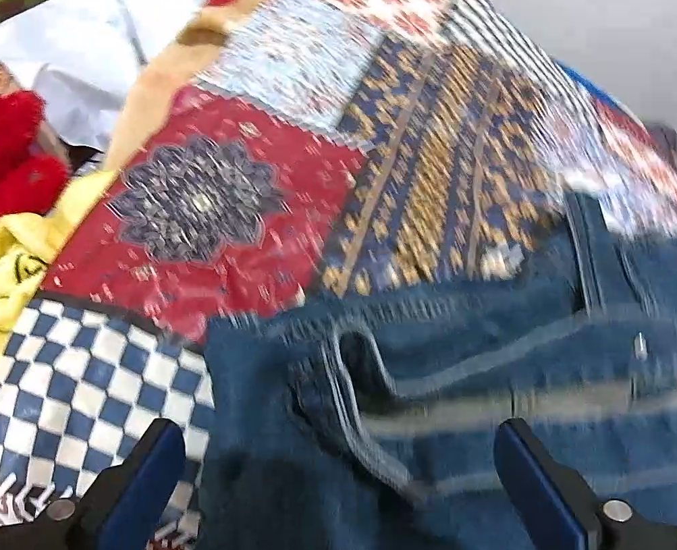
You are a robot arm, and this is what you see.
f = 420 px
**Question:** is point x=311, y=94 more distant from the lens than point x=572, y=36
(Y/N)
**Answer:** N.

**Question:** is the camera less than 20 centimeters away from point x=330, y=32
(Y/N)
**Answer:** N.

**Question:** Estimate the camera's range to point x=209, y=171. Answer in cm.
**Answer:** 27.0 centimeters.

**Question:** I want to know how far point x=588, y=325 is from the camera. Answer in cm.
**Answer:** 20.7 centimeters.

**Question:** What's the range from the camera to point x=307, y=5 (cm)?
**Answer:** 35.0 centimeters.

